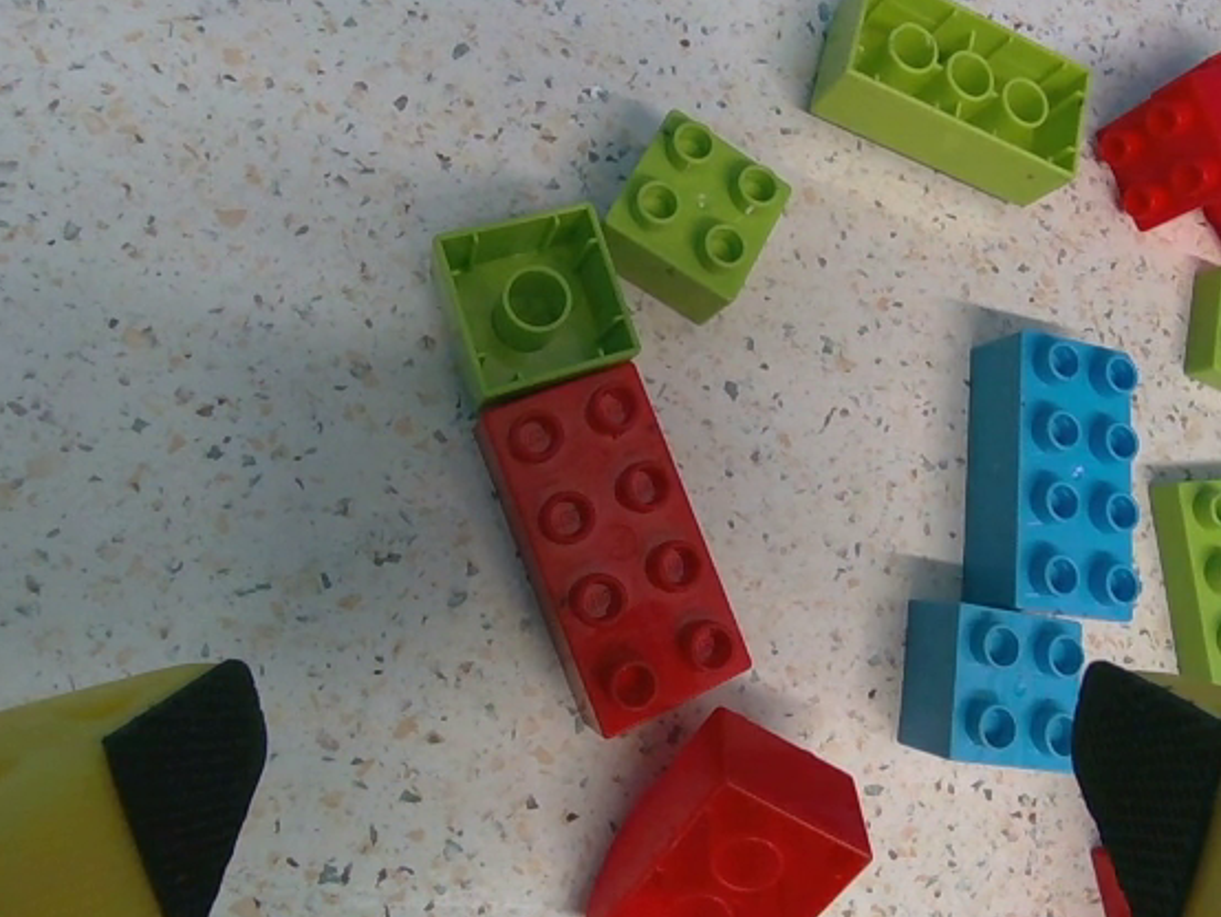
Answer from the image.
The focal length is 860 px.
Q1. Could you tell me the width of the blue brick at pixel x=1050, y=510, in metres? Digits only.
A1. 0.036

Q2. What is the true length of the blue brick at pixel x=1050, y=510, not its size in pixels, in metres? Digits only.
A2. 0.061

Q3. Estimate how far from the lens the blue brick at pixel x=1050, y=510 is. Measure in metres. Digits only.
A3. 0.184

